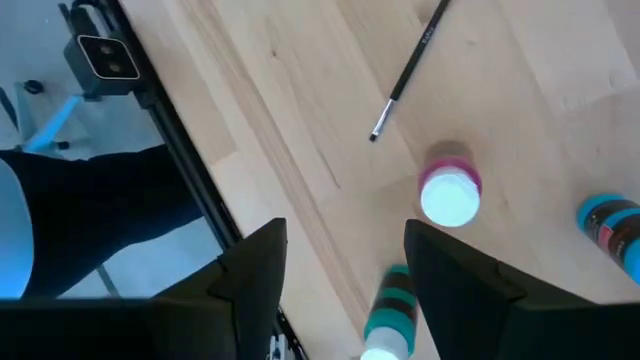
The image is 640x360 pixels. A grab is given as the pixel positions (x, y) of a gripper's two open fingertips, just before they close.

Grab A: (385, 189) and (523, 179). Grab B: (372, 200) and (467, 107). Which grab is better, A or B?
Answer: A

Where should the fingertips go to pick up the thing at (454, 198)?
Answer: [[405, 186], [498, 180]]

